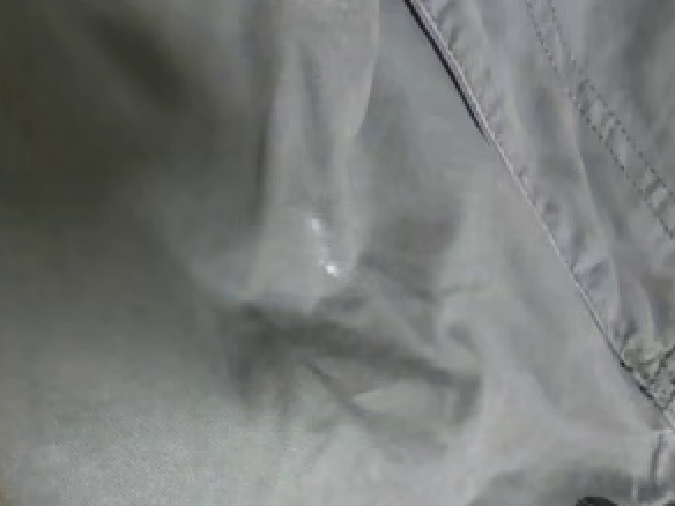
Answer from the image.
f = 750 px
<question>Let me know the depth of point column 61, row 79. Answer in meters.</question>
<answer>0.160</answer>
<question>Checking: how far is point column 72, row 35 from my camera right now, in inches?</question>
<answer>6.4</answer>
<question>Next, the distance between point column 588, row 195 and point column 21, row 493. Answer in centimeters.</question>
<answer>19.2</answer>
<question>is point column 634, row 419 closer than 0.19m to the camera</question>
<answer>no</answer>
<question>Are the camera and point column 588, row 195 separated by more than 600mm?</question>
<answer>no</answer>
